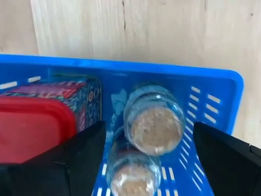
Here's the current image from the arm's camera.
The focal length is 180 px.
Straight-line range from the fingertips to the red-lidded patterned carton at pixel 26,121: 65 mm.
